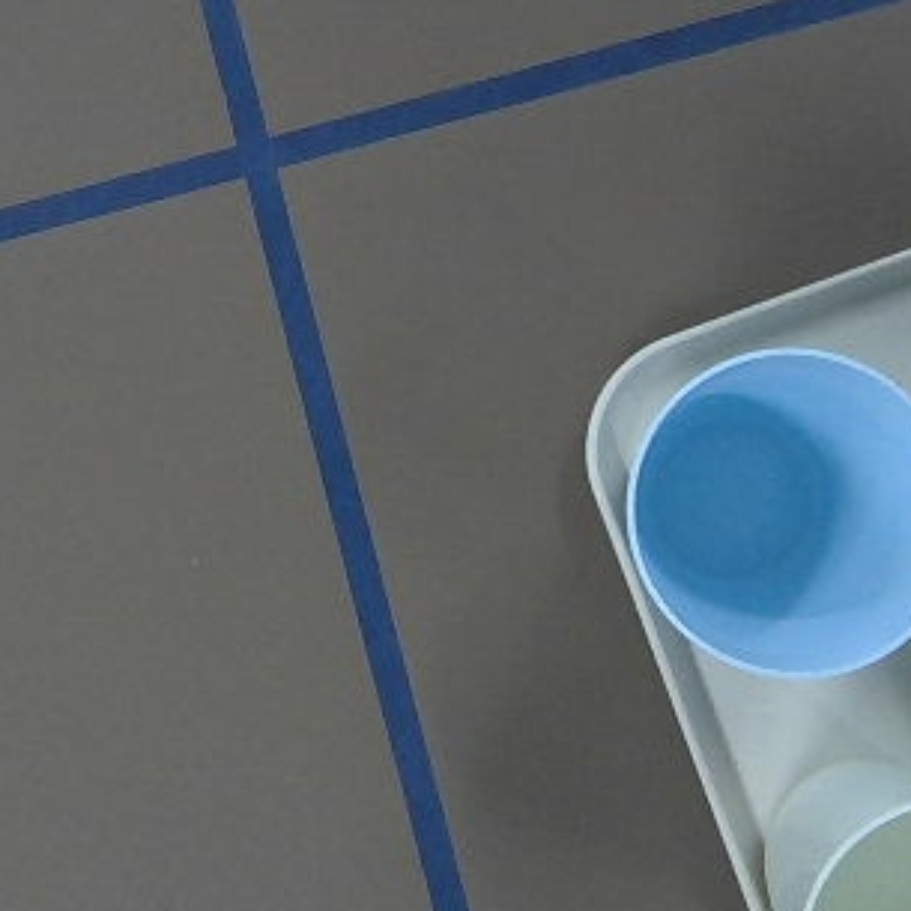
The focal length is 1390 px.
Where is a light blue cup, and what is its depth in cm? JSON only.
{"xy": [796, 485], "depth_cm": 40.2}
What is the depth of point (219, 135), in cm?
42.0
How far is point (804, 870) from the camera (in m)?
0.33
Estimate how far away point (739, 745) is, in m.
0.40
